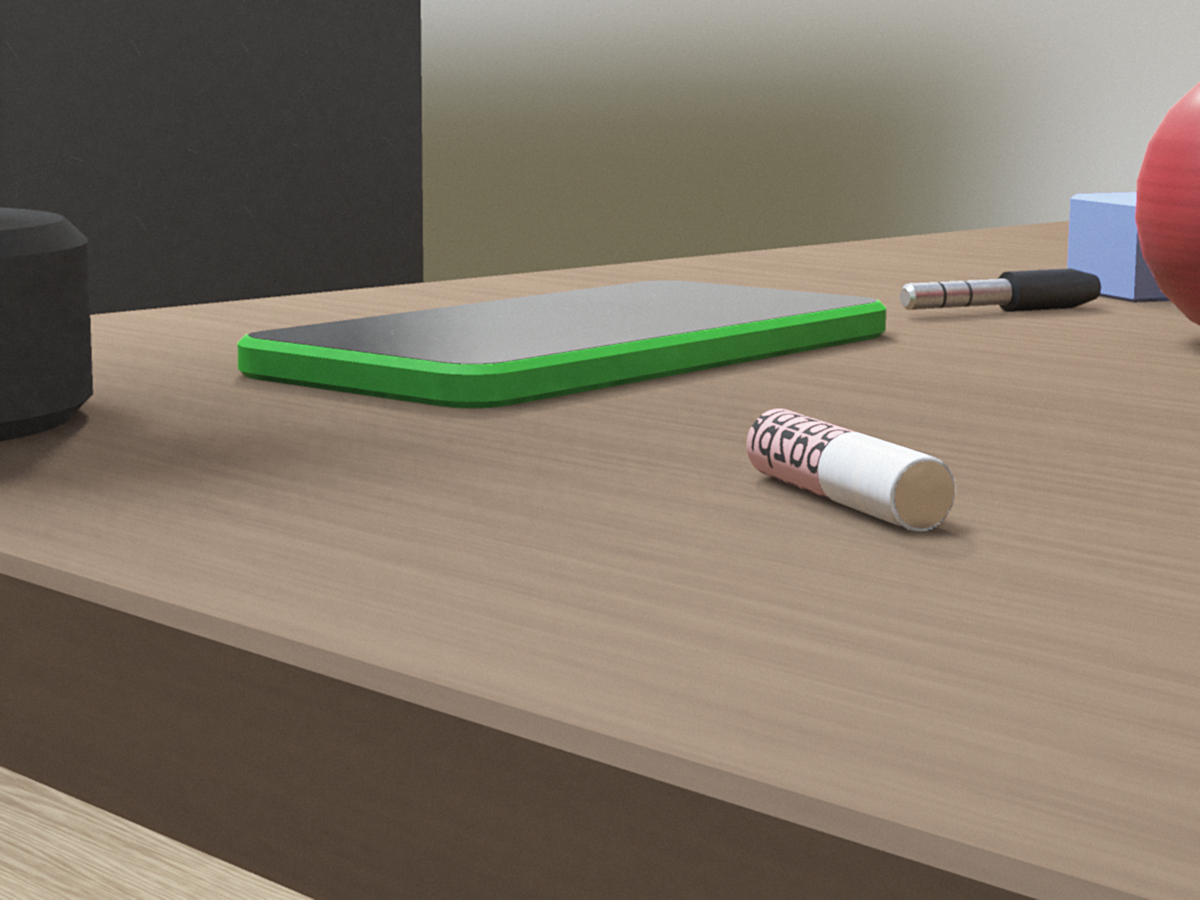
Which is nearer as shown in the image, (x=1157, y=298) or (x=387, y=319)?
(x=387, y=319)

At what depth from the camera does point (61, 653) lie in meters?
0.289

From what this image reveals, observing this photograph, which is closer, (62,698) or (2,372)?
(62,698)

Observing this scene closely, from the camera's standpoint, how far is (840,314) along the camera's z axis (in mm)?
500

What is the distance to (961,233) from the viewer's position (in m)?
0.787

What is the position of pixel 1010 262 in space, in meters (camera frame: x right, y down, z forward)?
(0.123, -0.056, 0.688)

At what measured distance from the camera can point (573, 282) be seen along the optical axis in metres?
0.627

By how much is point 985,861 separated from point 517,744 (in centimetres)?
5.6

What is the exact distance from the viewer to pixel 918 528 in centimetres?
31.5

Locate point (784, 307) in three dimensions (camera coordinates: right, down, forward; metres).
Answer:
(0.041, -0.031, 0.502)

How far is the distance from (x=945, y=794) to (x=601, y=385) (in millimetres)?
238

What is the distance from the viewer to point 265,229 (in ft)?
17.252

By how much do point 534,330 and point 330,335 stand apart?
0.041m

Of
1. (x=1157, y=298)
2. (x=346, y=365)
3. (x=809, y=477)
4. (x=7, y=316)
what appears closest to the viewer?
(x=809, y=477)

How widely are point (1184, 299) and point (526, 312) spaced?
0.141m

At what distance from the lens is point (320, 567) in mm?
293

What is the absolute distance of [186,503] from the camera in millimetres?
332
